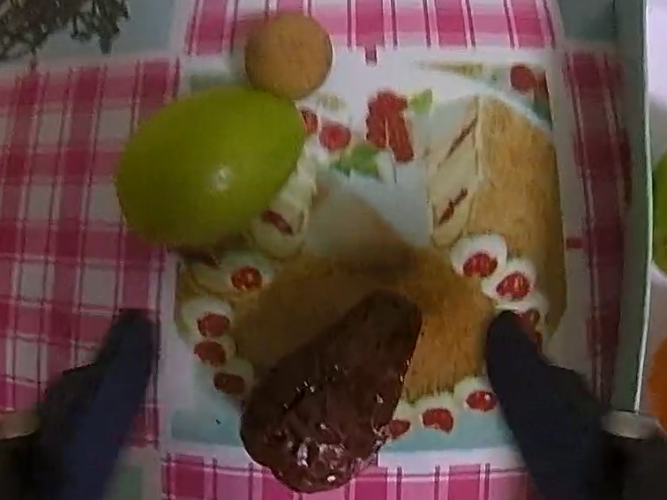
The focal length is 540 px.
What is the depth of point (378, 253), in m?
0.145
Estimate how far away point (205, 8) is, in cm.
17.2
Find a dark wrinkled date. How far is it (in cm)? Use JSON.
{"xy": [331, 394], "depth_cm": 11.1}
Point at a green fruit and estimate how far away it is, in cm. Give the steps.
Location: (211, 177)
Edges: (147, 240), (261, 90)
Size in the image = sqrt((261 - 147)**2 + (240 - 90)**2) = 188 px
Physical size ~ 4.7 cm
Depth = focal length * physical size / size in the image = 540 * 4.7 / 188 = 13.5 cm
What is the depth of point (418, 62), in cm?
15.8
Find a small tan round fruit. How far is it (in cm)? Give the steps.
Location: (288, 53)
Edges: (243, 56), (333, 56)
Size in the image = 333 - 243 = 90 px
Physical size ~ 2.5 cm
Depth = focal length * physical size / size in the image = 540 * 2.5 / 90 = 15.0 cm
